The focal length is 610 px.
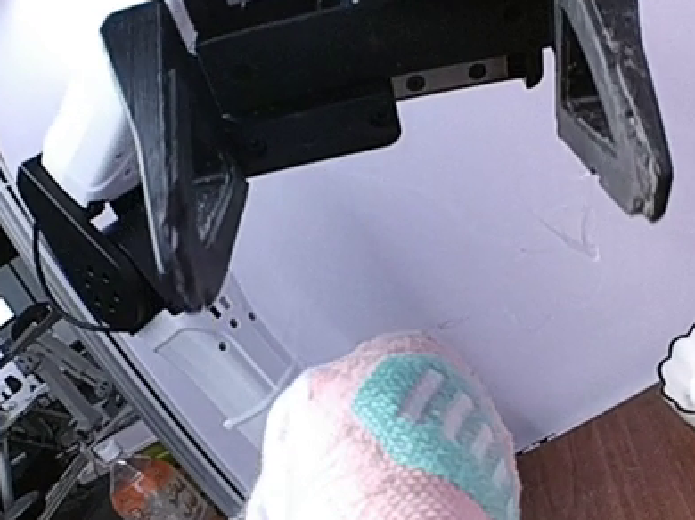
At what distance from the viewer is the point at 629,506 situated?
43.2 cm

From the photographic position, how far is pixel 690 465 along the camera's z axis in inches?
16.79

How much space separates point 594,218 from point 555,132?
0.314ft

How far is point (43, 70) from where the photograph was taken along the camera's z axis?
577 millimetres

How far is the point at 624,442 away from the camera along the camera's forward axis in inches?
19.78

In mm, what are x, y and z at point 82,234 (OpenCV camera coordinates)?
(-160, -16, 342)

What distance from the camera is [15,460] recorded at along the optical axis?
124.09 inches

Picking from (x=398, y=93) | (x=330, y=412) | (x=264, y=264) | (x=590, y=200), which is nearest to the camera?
(x=330, y=412)

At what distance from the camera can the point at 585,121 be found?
0.466 feet

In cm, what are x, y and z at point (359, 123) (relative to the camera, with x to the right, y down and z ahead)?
(0.3, -4.0, 17.6)

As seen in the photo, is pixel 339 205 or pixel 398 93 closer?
pixel 398 93

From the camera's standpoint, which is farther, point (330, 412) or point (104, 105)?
point (104, 105)

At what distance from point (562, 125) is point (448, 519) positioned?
0.122m

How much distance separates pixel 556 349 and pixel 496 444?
55.5 centimetres

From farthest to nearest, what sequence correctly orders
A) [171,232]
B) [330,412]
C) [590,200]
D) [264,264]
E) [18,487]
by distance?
1. [18,487]
2. [264,264]
3. [590,200]
4. [171,232]
5. [330,412]

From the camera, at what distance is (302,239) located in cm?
61.2

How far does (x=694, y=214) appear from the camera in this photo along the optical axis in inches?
21.64

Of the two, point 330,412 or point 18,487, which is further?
point 18,487

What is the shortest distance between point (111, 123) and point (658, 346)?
57.7 centimetres

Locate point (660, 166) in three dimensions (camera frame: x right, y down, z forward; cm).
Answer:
(5.8, -1.8, 10.1)

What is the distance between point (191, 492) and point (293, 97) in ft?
2.303

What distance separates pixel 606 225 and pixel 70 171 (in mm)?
485

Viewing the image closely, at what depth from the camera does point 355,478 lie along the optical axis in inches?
3.02
